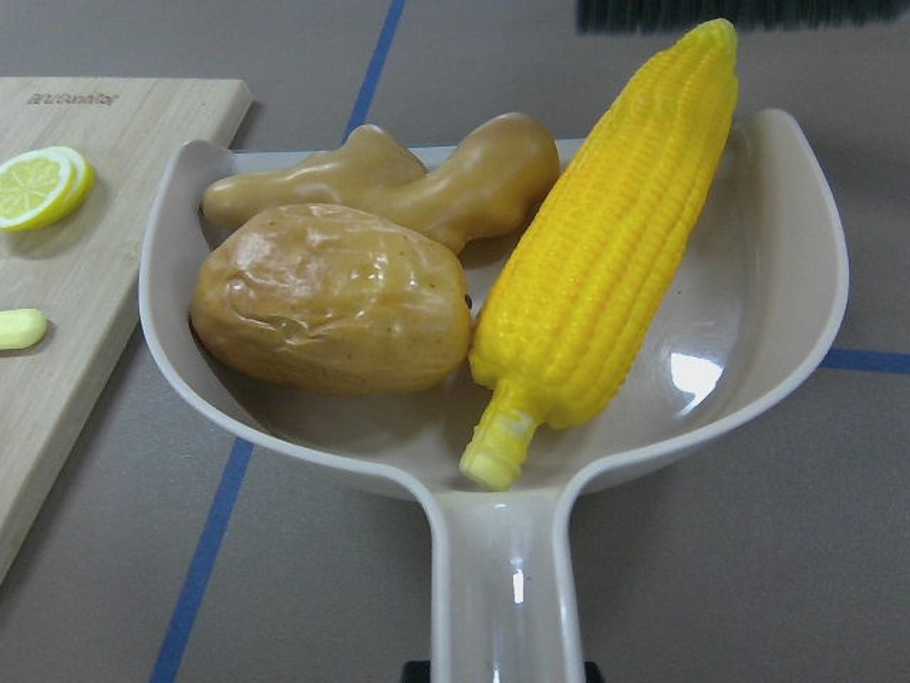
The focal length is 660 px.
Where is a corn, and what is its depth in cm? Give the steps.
Position in the image: (573, 302)
Edges: (535, 218), (668, 285)
Apparent size = sqrt((668 - 535)**2 + (285 - 218)**2) = 149 px
Real size ~ 4.9 cm
Depth = focal length * real size / apparent size = 660 * 4.9 / 149 = 21.7 cm
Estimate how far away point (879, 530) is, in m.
0.25
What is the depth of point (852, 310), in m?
0.30
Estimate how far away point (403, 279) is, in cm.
19.6
